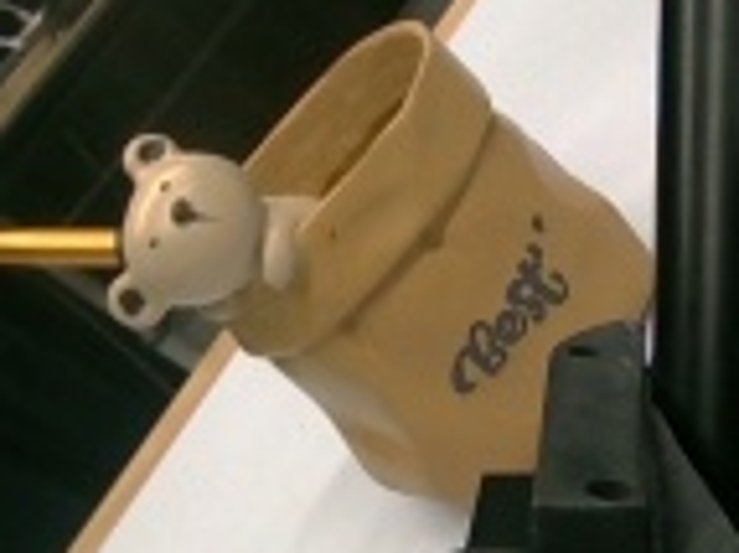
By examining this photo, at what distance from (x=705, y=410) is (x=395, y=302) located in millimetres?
135

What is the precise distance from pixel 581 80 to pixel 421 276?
162 millimetres

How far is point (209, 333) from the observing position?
69.85 inches

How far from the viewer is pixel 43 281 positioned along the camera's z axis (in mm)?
1720

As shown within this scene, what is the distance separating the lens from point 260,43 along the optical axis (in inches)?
72.17

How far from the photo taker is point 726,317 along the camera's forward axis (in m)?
0.090

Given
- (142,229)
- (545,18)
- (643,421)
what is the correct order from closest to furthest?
(643,421) → (142,229) → (545,18)

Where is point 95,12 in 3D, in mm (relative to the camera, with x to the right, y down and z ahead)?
(-259, -257, 1205)

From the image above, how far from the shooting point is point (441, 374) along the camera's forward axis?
0.229 m

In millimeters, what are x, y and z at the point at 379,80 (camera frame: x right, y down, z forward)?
(4, -45, 268)

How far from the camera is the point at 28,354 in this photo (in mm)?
1728

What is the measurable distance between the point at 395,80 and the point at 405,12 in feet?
5.487

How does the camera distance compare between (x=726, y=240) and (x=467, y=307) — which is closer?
(x=726, y=240)

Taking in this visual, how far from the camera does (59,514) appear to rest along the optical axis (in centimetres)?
165.7

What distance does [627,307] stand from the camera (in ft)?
0.797

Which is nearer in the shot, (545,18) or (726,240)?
(726,240)

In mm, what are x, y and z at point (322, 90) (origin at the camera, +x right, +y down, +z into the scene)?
(-9, -43, 273)

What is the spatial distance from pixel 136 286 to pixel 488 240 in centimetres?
6.7

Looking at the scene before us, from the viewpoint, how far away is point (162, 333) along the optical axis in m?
1.741

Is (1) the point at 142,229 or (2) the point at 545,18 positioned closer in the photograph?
(1) the point at 142,229

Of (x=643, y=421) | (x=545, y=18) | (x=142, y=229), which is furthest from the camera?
(x=545, y=18)

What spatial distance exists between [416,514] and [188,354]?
149.4cm

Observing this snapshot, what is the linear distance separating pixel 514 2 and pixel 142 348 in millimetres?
1384
